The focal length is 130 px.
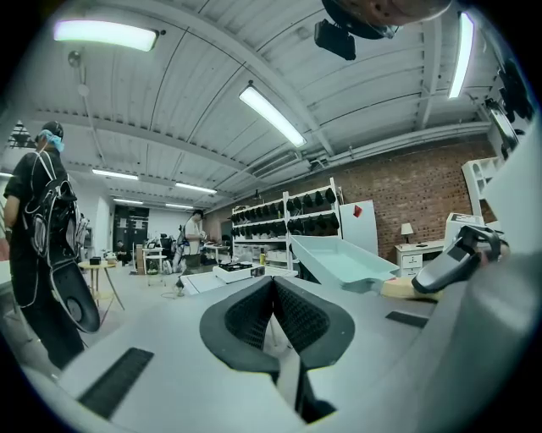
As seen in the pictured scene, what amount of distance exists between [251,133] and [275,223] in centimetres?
205.3

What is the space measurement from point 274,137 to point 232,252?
4.372 meters

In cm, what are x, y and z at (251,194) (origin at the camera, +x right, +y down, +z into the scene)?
(-78.4, -76.9, 487.1)

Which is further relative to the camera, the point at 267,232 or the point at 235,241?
the point at 235,241

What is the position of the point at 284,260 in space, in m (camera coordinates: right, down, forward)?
(0.288, 1.049, 2.803)

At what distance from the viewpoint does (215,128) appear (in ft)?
6.799

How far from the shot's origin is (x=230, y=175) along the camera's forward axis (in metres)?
4.056

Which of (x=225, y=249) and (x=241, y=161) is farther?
(x=225, y=249)

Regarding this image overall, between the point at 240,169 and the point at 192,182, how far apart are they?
88.03 inches

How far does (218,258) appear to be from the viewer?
578.6 cm

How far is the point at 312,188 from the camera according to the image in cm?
330.8

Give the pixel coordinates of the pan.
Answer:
(343,258)

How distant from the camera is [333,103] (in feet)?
5.232

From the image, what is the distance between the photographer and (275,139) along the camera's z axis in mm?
2510

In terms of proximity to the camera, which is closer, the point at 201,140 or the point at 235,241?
the point at 201,140

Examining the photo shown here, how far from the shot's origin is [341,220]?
2.148 m

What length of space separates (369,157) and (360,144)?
0.467 metres

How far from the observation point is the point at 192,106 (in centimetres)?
148.9
